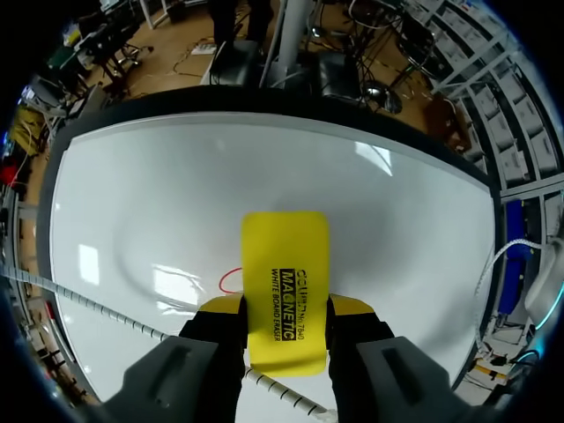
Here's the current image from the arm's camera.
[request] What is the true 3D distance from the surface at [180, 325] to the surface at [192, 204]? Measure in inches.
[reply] roughly 5 in
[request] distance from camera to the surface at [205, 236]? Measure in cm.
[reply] That's 15 cm.
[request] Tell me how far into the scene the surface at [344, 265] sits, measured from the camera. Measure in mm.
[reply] The camera is 160 mm from the surface at [344, 265].
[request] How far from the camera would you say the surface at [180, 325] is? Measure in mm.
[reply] It's 134 mm away.
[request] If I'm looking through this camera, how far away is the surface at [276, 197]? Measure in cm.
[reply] Roughly 16 cm from the viewpoint.
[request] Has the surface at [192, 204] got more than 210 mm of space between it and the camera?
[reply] no
